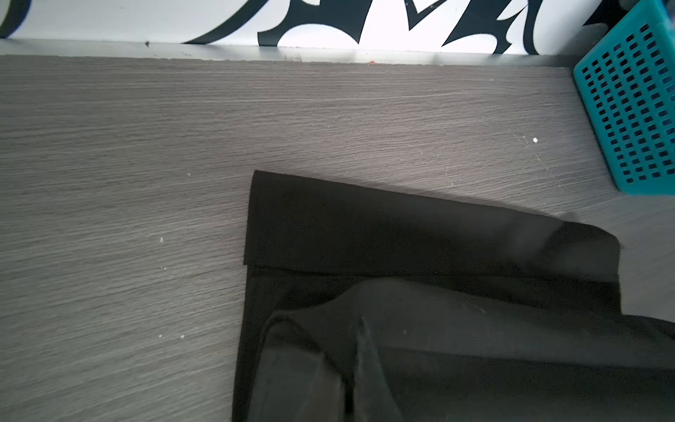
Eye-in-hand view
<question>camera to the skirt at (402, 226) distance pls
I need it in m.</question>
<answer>around 0.229 m</answer>
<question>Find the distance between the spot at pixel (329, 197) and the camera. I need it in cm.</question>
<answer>around 21.9 cm</answer>
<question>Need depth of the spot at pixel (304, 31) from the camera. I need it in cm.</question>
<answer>around 26.9 cm</answer>
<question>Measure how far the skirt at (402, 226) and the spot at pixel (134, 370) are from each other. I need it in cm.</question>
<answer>around 23.6 cm</answer>
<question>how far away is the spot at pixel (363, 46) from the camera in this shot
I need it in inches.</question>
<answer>around 11.9 in</answer>
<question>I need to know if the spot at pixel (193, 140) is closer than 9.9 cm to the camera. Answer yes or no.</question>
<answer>no</answer>
